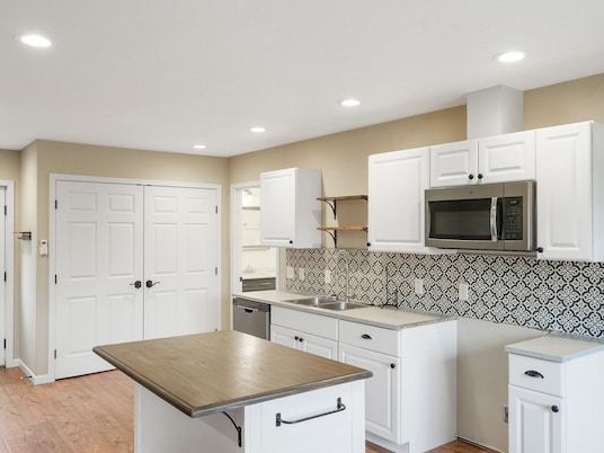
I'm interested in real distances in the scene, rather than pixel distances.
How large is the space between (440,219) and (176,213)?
358 cm

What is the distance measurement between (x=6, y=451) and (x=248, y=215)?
4248 mm

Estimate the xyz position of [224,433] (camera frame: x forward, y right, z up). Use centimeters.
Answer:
(206, -31, -83)

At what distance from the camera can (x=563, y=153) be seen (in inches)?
111

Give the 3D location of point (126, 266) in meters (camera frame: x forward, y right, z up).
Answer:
(5.70, -1.95, -0.44)

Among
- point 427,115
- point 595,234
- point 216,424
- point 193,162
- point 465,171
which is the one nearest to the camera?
point 216,424

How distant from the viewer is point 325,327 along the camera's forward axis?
3993 millimetres

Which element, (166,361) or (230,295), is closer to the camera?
(166,361)

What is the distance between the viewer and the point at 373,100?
12.1 ft

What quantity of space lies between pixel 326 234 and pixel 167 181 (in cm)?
216

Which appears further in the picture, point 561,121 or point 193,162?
point 193,162

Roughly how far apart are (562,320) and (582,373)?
481 mm

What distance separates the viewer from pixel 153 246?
5.89 meters

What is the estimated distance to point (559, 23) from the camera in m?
2.29

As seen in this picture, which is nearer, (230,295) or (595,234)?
(595,234)

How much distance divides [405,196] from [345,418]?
6.37 feet

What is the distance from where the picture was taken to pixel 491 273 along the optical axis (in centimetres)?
350

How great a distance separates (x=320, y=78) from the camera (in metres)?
3.16

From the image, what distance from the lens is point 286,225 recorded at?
4904 millimetres

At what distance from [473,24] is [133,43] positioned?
1.65m

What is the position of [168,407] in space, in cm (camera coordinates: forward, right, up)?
(256, -67, -90)

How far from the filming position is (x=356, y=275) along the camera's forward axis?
4568 mm

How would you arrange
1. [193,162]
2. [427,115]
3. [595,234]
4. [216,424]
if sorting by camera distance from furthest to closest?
[193,162]
[427,115]
[595,234]
[216,424]
